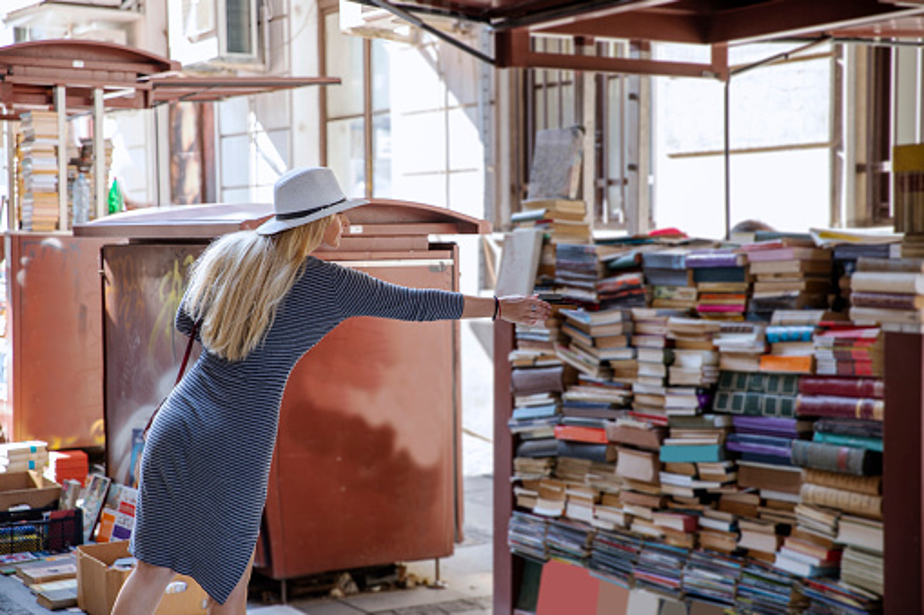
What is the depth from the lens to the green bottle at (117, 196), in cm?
1021.1
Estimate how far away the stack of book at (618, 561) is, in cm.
519.9
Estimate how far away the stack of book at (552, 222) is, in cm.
547.7
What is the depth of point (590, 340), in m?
5.195
